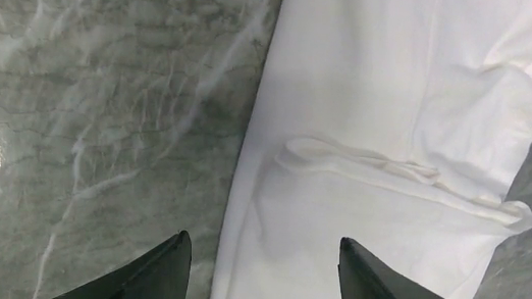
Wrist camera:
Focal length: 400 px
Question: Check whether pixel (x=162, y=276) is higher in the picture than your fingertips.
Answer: no

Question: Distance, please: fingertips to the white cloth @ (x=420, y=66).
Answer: around 5.9 inches

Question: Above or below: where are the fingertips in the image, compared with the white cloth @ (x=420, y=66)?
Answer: below

